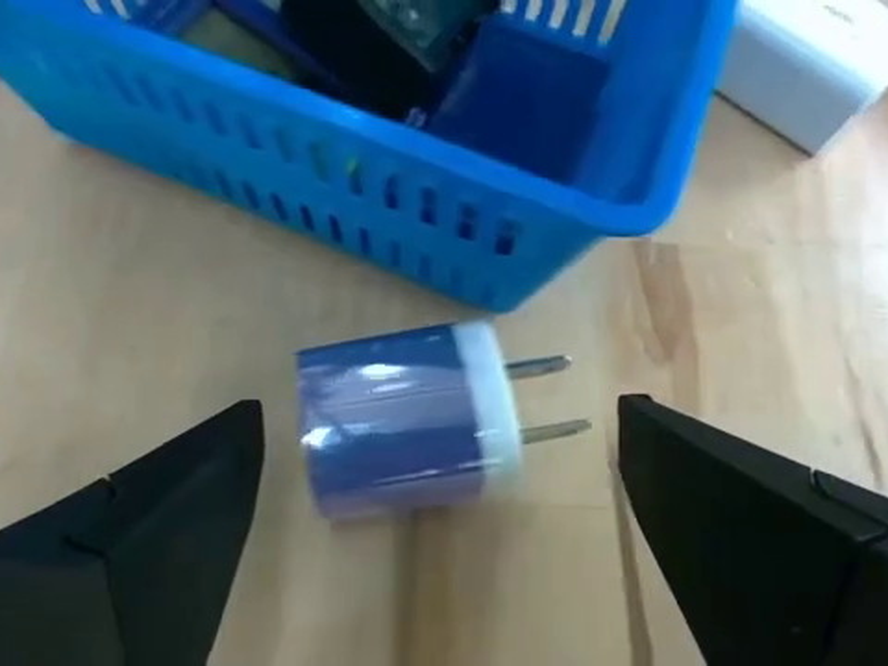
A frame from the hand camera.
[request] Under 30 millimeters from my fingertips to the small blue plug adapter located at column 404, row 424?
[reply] yes
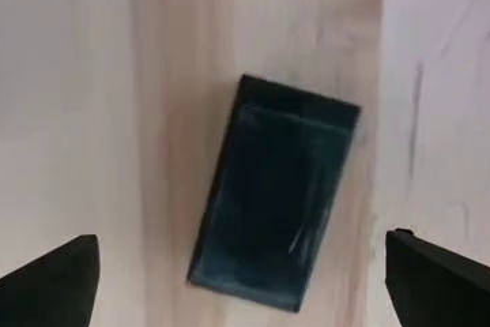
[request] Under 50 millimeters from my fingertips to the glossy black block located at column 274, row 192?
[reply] yes
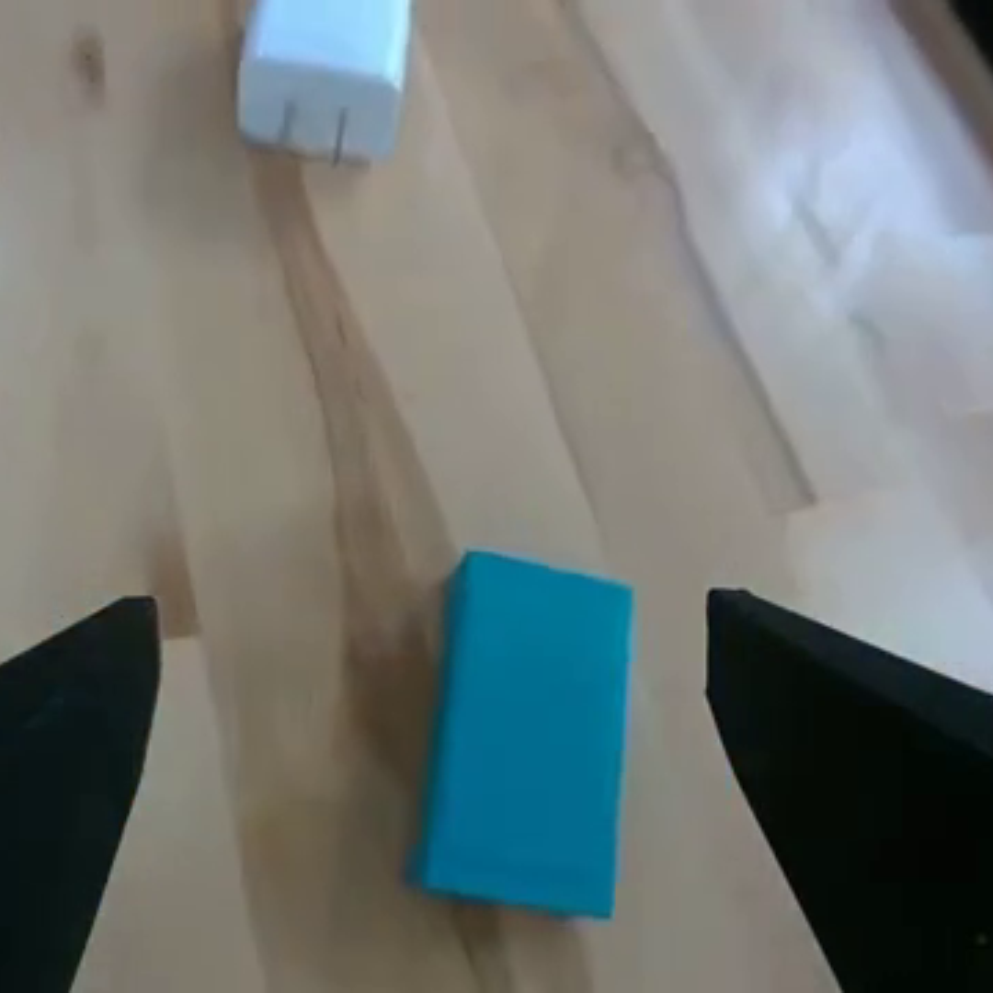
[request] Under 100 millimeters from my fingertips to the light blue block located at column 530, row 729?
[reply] yes
